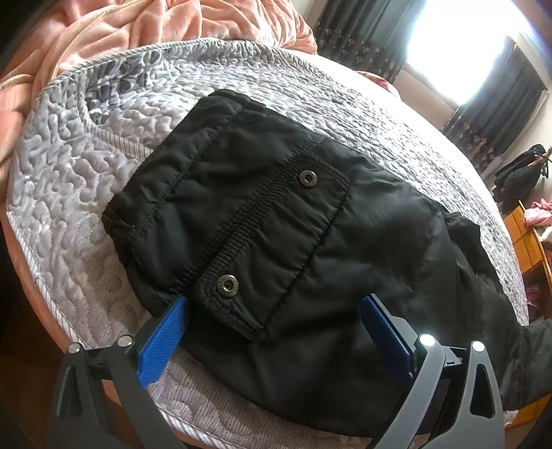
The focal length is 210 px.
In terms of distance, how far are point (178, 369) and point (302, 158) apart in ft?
0.514

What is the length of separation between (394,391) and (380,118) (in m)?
0.524

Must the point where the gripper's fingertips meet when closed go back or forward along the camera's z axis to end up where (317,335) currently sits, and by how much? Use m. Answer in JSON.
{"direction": "back", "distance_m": 0.022}

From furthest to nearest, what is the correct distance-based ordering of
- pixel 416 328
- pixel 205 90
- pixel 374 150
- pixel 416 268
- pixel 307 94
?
pixel 307 94
pixel 374 150
pixel 205 90
pixel 416 268
pixel 416 328

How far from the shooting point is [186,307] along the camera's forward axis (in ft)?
0.329

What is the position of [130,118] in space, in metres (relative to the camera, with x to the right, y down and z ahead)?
(-0.168, -0.136, 0.175)

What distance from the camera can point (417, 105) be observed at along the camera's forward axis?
6.877ft

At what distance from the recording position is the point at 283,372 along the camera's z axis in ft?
0.324

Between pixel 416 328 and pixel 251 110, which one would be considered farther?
pixel 251 110

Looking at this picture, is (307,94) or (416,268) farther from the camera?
(307,94)

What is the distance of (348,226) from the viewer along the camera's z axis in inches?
5.21

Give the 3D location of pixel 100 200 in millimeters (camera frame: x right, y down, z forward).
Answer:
(-145, -29, 130)

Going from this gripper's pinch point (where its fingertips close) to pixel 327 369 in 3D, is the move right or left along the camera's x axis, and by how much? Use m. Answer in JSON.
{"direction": "right", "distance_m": 0.030}

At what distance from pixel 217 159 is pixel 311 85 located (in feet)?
1.298

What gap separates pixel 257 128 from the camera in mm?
142

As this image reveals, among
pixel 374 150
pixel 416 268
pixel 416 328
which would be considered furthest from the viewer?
pixel 374 150

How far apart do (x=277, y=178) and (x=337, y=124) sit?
0.224 meters

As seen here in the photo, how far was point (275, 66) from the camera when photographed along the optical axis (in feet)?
1.321

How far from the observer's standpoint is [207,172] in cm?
12.5

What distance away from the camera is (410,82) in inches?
74.46

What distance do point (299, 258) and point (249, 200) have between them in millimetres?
45

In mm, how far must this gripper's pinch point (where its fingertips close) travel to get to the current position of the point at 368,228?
75

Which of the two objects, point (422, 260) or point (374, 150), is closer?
point (422, 260)

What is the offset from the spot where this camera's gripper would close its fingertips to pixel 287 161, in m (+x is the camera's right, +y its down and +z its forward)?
(0.008, -0.084, 0.006)

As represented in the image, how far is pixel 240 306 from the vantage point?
0.348 feet

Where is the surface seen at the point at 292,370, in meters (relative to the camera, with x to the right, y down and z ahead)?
(0.009, 0.073, 0.100)

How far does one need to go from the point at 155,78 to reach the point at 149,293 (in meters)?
0.333
